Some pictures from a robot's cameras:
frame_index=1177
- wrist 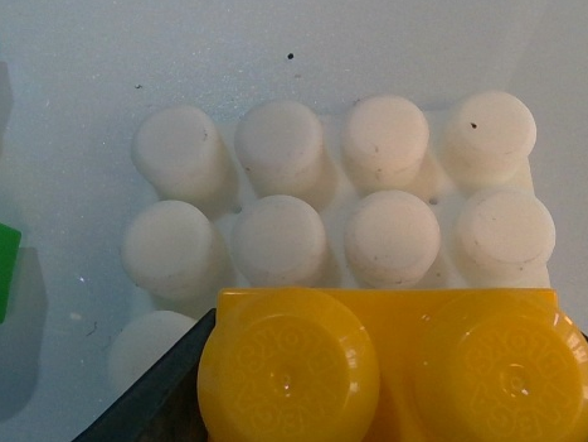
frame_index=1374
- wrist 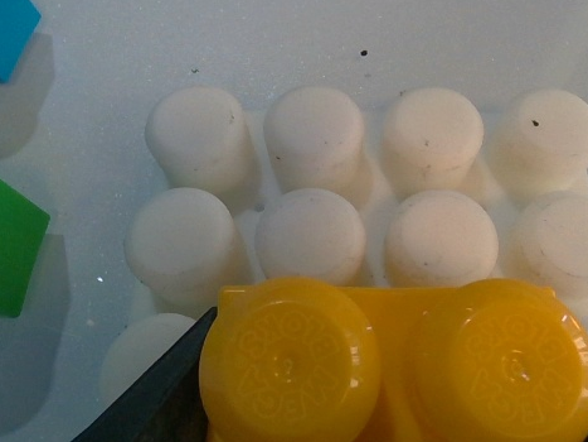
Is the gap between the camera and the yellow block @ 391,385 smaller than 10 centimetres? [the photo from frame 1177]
Yes
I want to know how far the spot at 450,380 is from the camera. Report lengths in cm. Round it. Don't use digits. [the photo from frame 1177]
Seven centimetres
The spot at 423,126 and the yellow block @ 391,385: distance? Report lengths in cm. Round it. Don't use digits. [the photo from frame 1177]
Nine centimetres
